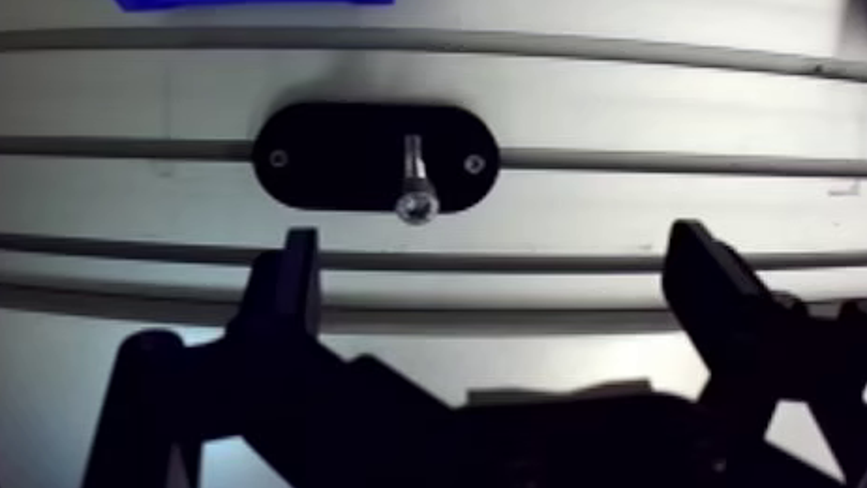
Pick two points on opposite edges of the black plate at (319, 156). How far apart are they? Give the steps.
Actual size ≈ 10.4 cm
Edges: (252, 157), (498, 157)
Apparent size = 498 − 252 = 246 px
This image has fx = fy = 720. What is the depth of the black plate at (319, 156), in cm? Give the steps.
Depth = focal length × actual size / apparent size = 720 × 10.4 / 246 = 30.4 cm
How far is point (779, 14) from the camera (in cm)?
29.0
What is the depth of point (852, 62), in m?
0.30
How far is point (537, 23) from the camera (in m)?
0.29
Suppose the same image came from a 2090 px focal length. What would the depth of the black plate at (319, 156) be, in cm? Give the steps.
Depth = focal length × actual size / apparent size = 2090 × 10.4 / 246 = 88.4 cm
